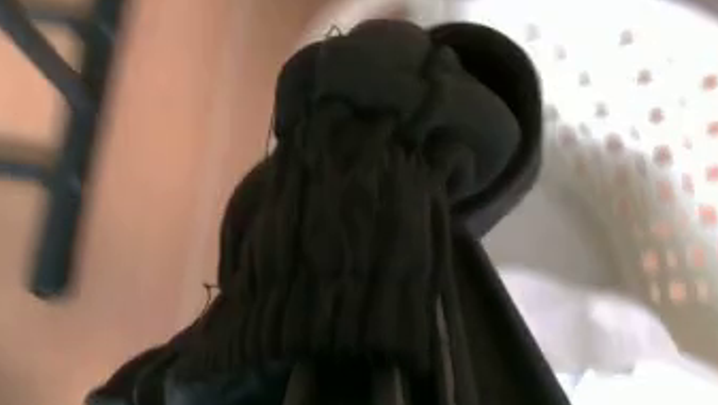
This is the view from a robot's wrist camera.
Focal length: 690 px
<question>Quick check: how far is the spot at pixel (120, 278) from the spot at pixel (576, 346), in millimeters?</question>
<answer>450</answer>
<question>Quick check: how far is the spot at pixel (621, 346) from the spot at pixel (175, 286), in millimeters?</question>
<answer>432</answer>
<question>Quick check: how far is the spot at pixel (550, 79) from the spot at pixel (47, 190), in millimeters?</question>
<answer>500</answer>
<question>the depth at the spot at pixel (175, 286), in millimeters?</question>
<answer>710</answer>
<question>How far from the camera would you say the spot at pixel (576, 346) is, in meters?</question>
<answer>0.508</answer>
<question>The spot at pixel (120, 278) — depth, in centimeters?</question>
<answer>70.5</answer>
